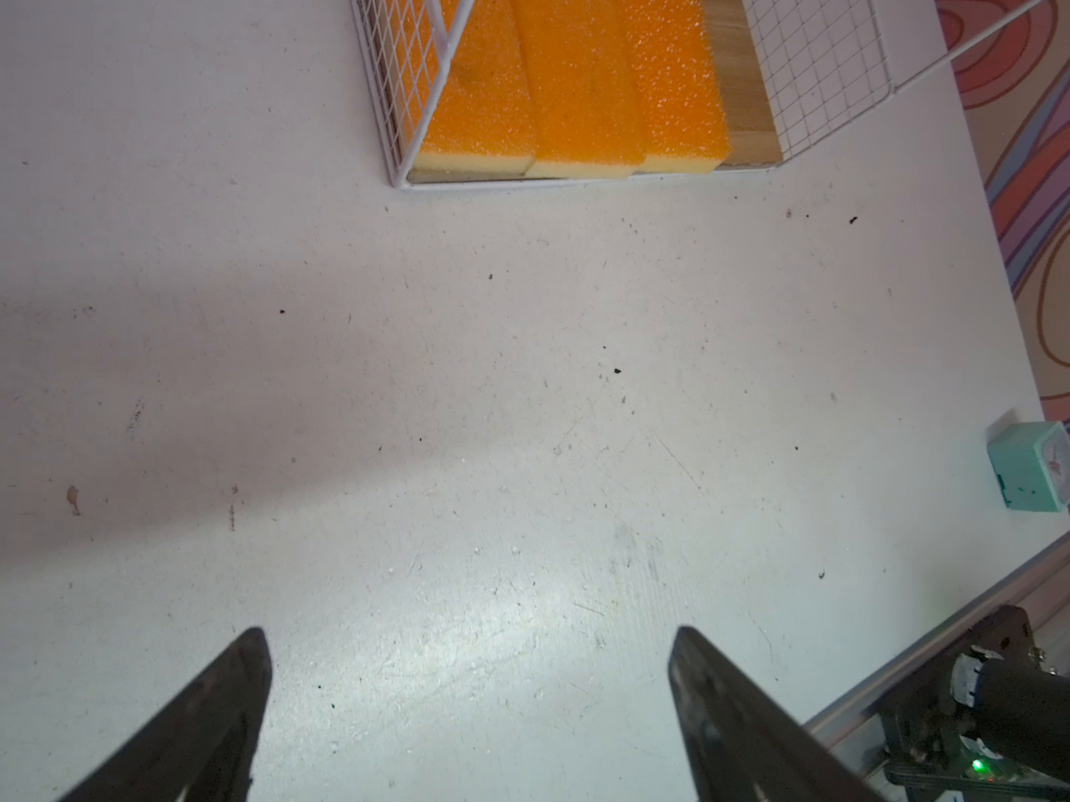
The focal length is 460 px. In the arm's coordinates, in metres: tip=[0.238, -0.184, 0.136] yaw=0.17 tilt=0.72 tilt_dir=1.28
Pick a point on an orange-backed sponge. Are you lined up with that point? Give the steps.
Orange-backed sponge: pixel (570, 32)
Spot straight below the gripper: (364, 561)
Offset right in the picture ≈ 0.095 m
Offset up in the picture ≈ 0.262 m
Picture right, in the arm's axes = (cos(yaw), sin(yaw)) = (cos(0.17), sin(0.17)) = (0.986, 0.169)
Picture up, in the arm's axes = (-sin(yaw), cos(yaw)) = (-0.169, 0.986)
Move = offset right × picture right + offset up × picture up = 0.095 × (0.986, 0.169) + 0.262 × (-0.169, 0.986) = (0.049, 0.274) m
Target = tip + move = (0.238, -0.184) + (0.049, 0.274) = (0.287, 0.090) m
Distance to move = √(0.049² + 0.274²) = 0.278 m
Lined up (within 0.02 m)? 0.278 ≥ 0.02, so no
